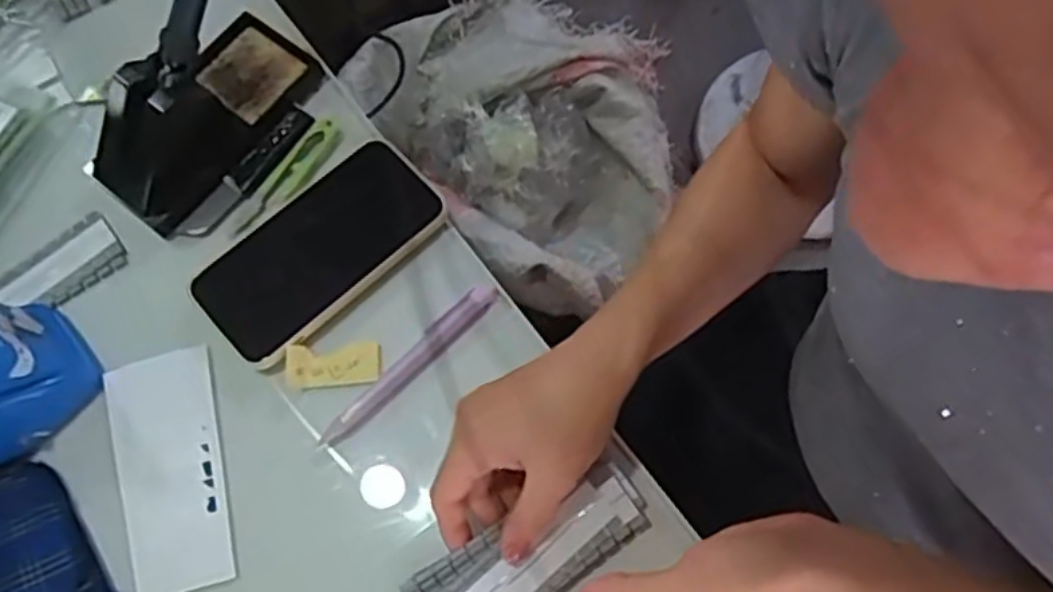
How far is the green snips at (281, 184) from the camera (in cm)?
53.3
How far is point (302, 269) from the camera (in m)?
0.501
